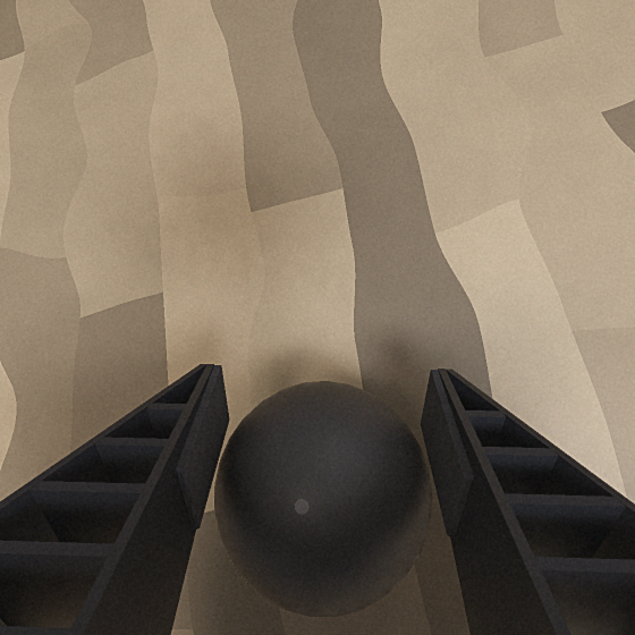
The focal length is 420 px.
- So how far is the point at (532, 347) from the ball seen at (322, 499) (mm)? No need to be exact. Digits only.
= 80
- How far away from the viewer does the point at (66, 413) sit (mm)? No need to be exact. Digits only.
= 140
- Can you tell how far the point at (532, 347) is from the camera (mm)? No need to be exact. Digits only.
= 121
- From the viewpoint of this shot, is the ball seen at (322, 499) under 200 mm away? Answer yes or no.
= Yes.
